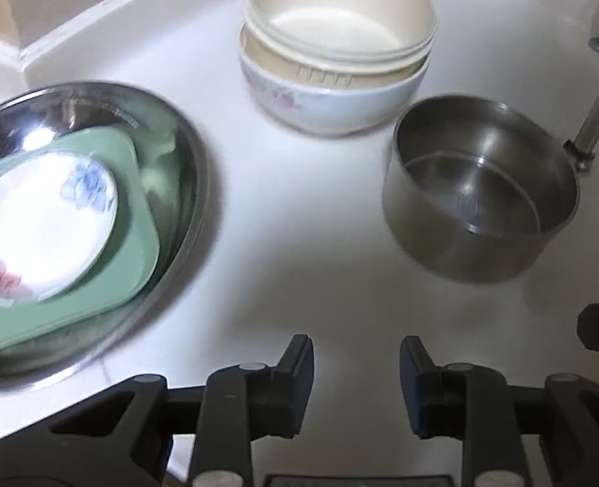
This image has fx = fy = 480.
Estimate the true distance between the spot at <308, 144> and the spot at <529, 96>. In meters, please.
My estimate is 0.209 m.
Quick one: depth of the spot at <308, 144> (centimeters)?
Maybe 31.6 cm.
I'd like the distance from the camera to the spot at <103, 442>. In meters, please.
Its depth is about 0.071 m.
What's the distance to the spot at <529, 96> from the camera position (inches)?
Roughly 14.5 in.
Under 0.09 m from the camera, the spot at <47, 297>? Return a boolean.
False
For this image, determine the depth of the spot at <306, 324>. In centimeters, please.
Maybe 24.1 cm.
